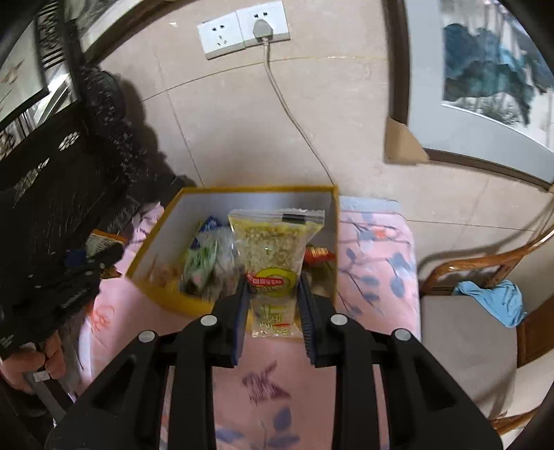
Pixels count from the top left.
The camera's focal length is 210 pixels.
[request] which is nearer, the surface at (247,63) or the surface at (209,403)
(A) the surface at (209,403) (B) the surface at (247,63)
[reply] A
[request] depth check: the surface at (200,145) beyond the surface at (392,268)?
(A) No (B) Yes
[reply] B
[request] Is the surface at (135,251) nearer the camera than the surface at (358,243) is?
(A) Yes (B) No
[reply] B
